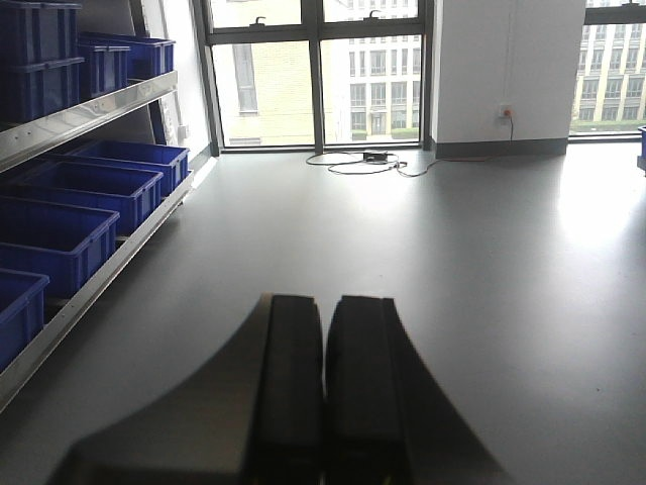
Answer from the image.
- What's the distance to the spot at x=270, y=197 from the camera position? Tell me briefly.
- The camera is 293 cm from the spot at x=270, y=197.
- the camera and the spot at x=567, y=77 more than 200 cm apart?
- Yes.
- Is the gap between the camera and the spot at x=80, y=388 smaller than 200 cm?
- Yes.
